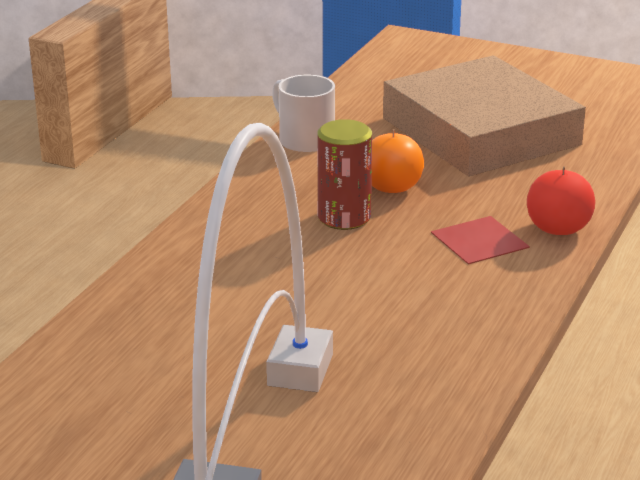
Query: Does the mug at (303, 109) lie beyond 300 centimetres of the camera? Reply YES or NO.
Result: NO
Query: Does the box at (483, 114) lie beyond 100 centimetres of the camera? Reply YES or NO.
Result: YES
Query: Does the tile at (479, 239) lie beyond 240 centimetres of the camera? Reply YES or NO.
Result: NO
Query: Does the can at (344, 174) lie beyond 400 centimetres of the camera? Reply YES or NO.
Result: NO
Query: Does pixel (293, 303) lie beyond 70 centimetres of the camera? Reply YES or NO.
Result: YES
Query: Does pixel (204, 251) lie beyond 200 centimetres of the camera? Reply YES or NO.
Result: NO
Query: Which is farther out, pixel (449, 470) or pixel (268, 167)?
Result: pixel (268, 167)
Query: So is pixel (9, 208) further from the camera than 820 centimetres, would you say? Reply YES or NO.
Result: NO
